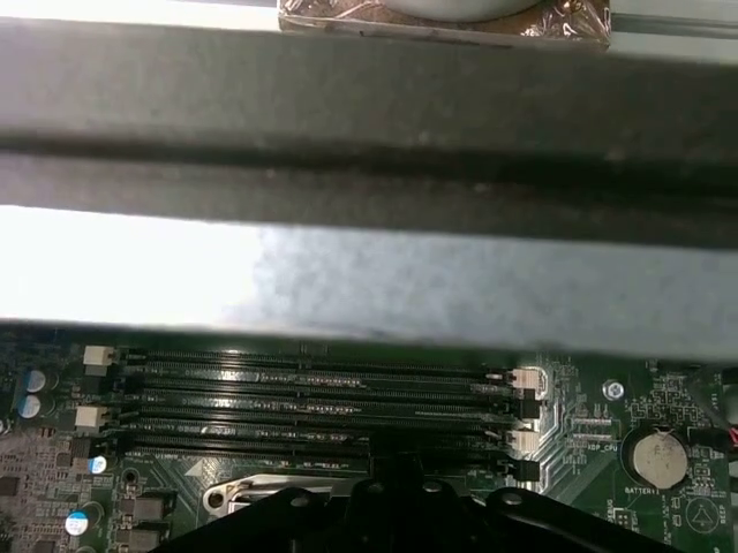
* **distance from camera to the spot at (153, 453):** 16.5 centimeters.
* **depth to the spot at (672, 484):** 16.4 centimeters.
* **which farther the spot at (186, 525) or the spot at (325, 515):** The spot at (186, 525).
* **far object the spot at (698, 25) vs the spot at (238, 393):** The spot at (698, 25).
